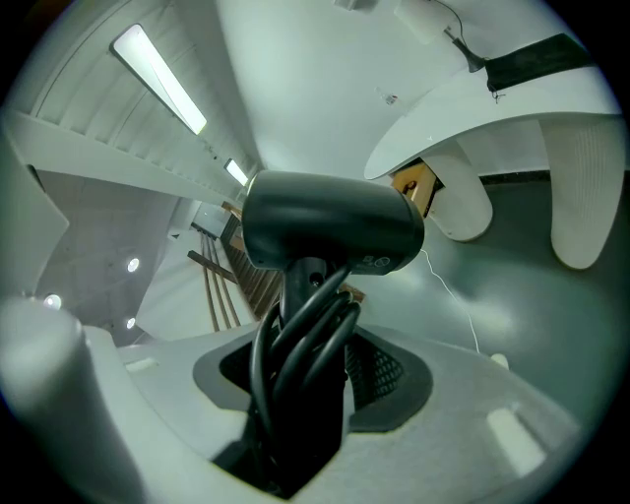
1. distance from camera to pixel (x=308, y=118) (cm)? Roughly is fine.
115 centimeters
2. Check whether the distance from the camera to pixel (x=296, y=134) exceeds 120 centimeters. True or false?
True
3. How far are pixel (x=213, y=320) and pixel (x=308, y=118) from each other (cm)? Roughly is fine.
269 centimeters
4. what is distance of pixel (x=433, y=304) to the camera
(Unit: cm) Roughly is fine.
74 centimeters
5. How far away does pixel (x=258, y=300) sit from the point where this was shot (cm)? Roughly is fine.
245 centimeters
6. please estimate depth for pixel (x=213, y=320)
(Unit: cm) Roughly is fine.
175 centimeters
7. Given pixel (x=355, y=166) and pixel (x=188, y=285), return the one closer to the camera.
Pixel (x=355, y=166)
